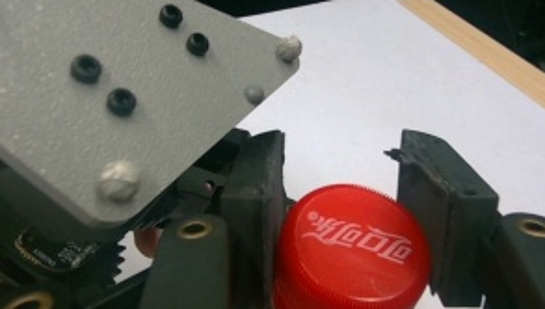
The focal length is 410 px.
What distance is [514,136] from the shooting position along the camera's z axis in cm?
38.7

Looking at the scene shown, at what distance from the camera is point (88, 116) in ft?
0.170

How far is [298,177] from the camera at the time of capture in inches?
13.46

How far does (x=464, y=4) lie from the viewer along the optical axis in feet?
4.996

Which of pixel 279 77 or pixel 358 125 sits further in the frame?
pixel 358 125

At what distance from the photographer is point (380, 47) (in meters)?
0.488

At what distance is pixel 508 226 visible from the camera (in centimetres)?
8.0

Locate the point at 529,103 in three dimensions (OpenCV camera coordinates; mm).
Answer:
(287, -57, 426)

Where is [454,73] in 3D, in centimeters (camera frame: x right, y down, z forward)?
(21.6, -9.6, 45.8)

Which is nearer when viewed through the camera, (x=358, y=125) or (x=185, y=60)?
(x=185, y=60)

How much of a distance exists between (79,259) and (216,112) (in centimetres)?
4.6

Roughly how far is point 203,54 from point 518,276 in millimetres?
67

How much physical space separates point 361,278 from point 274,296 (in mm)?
22

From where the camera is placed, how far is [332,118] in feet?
1.295

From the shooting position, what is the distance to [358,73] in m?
0.449

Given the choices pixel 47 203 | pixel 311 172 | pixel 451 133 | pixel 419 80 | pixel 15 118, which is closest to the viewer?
pixel 15 118

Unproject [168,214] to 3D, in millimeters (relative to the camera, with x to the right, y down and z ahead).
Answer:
(-27, 16, 111)

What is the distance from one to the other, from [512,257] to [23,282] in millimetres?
93

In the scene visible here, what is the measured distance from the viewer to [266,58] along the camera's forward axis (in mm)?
74

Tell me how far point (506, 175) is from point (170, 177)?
14.67 inches

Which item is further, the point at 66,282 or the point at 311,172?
the point at 311,172

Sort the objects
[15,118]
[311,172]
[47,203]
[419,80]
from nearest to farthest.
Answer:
[15,118]
[47,203]
[311,172]
[419,80]

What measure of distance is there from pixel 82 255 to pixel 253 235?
1.35 inches
